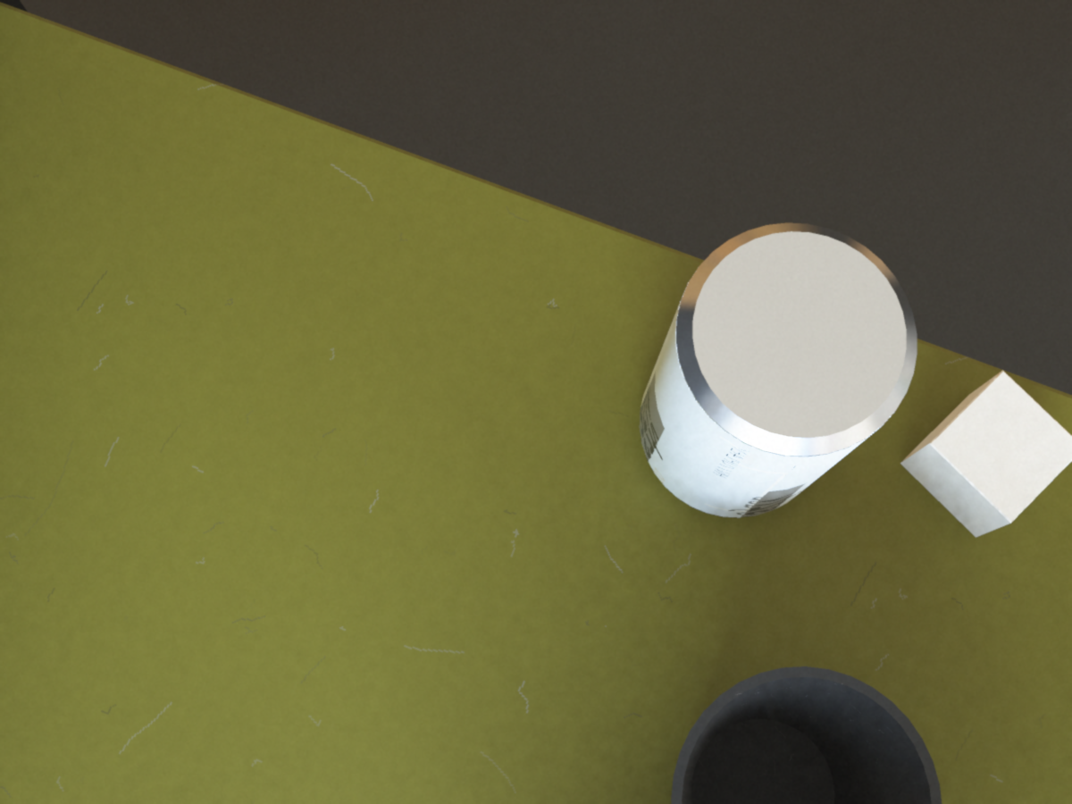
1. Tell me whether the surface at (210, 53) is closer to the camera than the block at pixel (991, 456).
No
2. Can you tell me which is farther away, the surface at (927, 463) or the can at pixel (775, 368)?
surface at (927, 463)
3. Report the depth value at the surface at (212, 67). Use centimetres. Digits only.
130.0
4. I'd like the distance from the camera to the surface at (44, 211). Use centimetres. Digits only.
51.1
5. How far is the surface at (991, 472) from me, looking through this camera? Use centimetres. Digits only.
45.8
